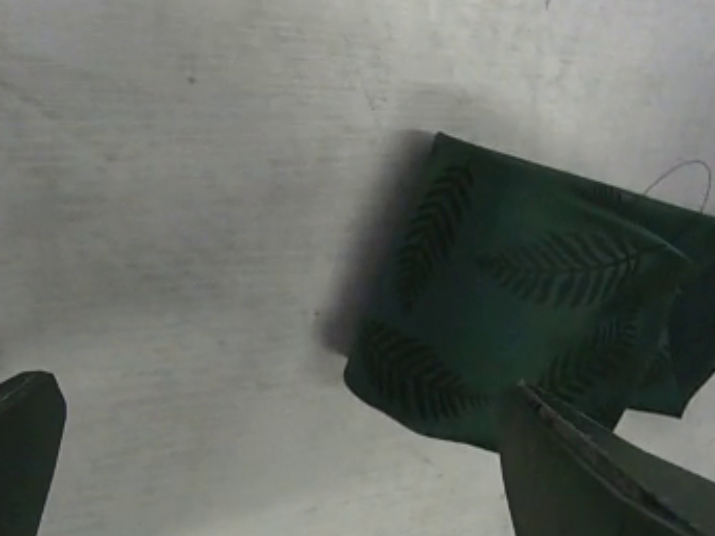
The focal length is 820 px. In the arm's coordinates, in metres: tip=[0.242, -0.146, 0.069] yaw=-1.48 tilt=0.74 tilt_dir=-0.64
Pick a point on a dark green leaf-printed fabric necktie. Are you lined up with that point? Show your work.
Dark green leaf-printed fabric necktie: pixel (603, 295)
Where the gripper would land if lowered vertically: (161, 302)
Offset right in the image: about 0.089 m
Offset up in the image: about 0.003 m
Image right, in the arm's axes = (cos(yaw), sin(yaw)) = (cos(-1.48), sin(-1.48)) = (0.091, -0.996)
Image up, in the arm's axes = (-sin(yaw), cos(yaw)) = (0.996, 0.091)
Move = offset right * image right + offset up * image up = 0.089 * (0.091, -0.996) + 0.003 * (0.996, 0.091) = (0.011, -0.088) m
Goal = tip + move = (0.242, -0.146) + (0.011, -0.088) = (0.253, -0.234) m
Length of the move = sqrt(0.011^2 + (-0.088)^2) = 0.089 m
Lined up (within 0.02 m)? 0.089 >= 0.02, so no
